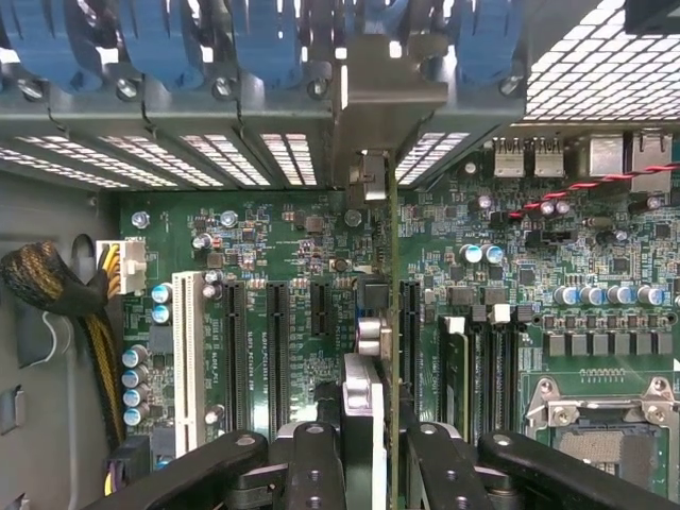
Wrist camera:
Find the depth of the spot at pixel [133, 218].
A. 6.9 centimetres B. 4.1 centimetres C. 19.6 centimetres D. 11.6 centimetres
C.
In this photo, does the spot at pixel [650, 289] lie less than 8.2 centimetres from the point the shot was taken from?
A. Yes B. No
B.
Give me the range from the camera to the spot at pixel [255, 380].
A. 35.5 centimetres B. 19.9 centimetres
B.
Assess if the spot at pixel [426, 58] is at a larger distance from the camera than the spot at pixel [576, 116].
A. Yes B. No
B.
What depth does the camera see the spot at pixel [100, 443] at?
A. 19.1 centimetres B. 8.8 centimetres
A.
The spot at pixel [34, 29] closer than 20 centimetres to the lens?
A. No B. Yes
B.
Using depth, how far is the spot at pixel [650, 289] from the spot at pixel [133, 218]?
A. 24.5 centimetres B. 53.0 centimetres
A.
